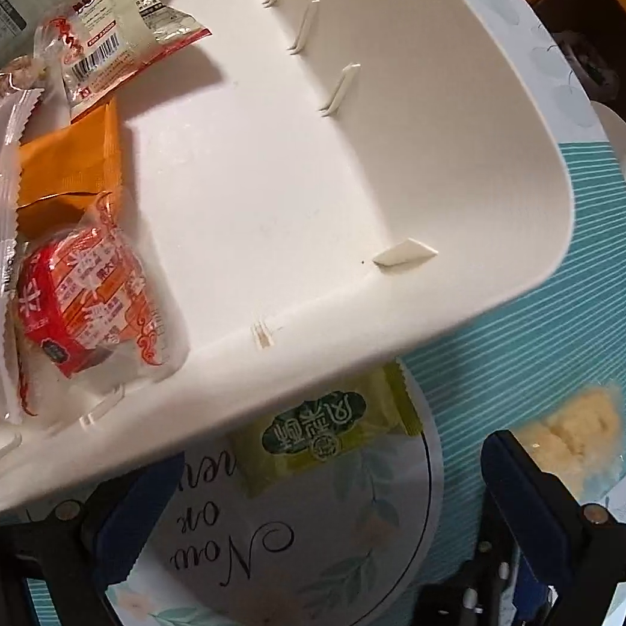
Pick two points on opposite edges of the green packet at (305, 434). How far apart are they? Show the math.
True size ≈ 6.9 cm
Edge pixels: (236, 461), (408, 396)
Size in pixels = sqrt((408 - 236)^2 + (461 - 396)^2) = 184 px
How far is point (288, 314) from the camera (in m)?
0.134
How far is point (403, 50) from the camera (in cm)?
8.2
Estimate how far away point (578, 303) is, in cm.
16.9
